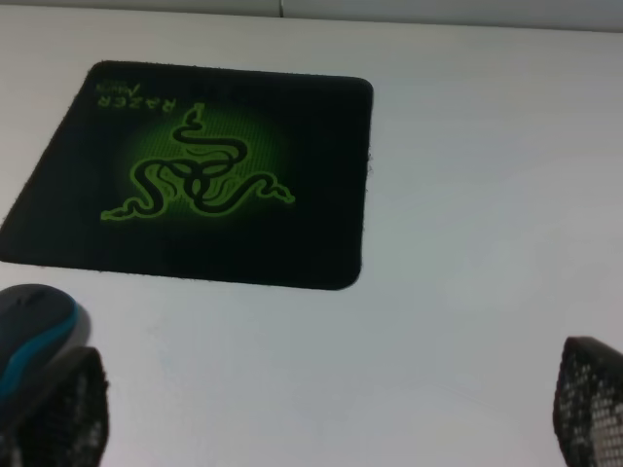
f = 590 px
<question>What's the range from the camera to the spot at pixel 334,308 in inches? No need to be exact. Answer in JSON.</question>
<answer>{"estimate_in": 16}</answer>
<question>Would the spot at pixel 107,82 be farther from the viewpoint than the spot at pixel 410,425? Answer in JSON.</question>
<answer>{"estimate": true}</answer>
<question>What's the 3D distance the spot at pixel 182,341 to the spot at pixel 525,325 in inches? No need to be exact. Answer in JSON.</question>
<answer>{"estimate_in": 9}</answer>
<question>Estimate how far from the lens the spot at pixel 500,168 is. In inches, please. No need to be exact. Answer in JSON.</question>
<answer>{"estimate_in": 20}</answer>
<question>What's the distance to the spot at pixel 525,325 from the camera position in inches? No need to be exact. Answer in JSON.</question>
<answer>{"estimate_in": 16}</answer>
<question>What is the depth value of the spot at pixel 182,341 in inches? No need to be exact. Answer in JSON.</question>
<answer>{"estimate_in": 16}</answer>
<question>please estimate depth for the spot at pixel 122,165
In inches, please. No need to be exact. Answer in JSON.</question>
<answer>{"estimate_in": 20}</answer>
